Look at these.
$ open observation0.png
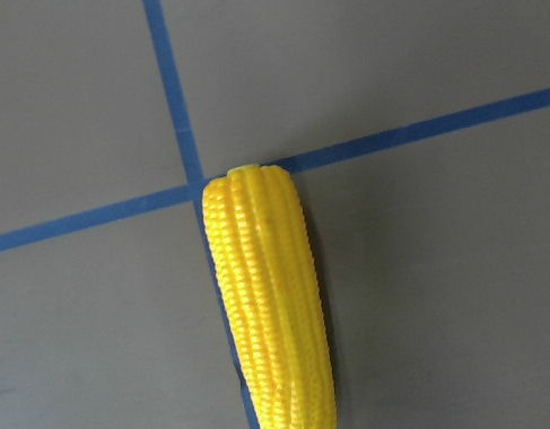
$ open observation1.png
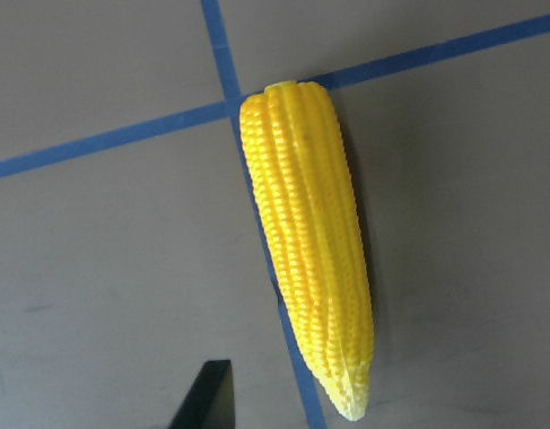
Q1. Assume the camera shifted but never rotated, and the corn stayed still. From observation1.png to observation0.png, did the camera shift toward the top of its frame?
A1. yes

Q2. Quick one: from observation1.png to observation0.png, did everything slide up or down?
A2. down

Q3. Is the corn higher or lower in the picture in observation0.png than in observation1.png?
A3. lower

